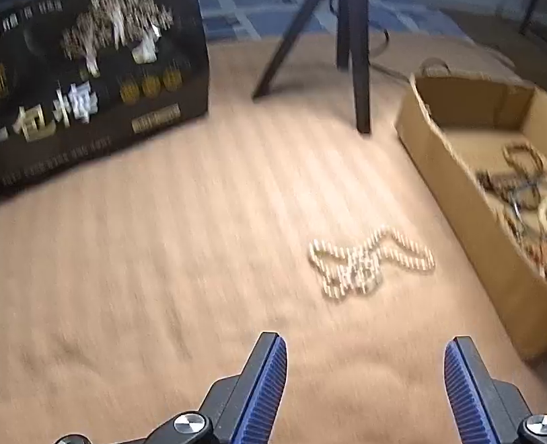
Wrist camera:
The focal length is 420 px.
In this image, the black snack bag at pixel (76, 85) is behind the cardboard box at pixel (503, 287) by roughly 2.6 in.
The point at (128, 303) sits 10.1 in from the camera.
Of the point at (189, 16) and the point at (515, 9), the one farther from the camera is the point at (515, 9).
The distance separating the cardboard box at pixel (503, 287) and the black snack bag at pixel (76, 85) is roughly 14.1 in.
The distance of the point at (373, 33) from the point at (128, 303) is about 20.0 in.
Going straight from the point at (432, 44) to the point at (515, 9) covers 71.5 in.
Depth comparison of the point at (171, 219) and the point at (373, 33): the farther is the point at (373, 33).
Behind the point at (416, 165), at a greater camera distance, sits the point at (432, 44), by 8.0 in.
